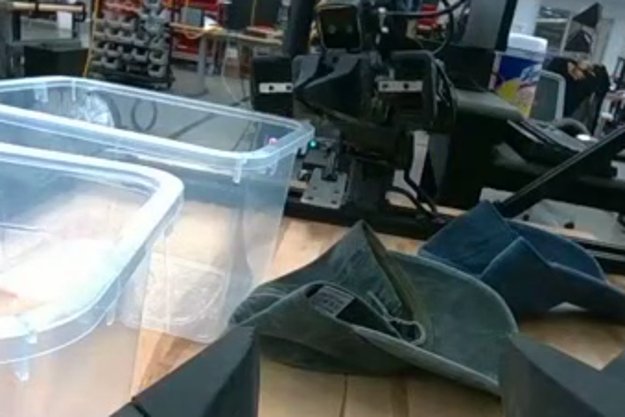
### find the forward offset of the blue denim hat located at (522, 277) from the fingertips along the gripper's axis
Report lengths in cm. Leave out the unit.
35.3

### Does reaching the blue denim hat located at (522, 277) mean moving the hand left or right?
right

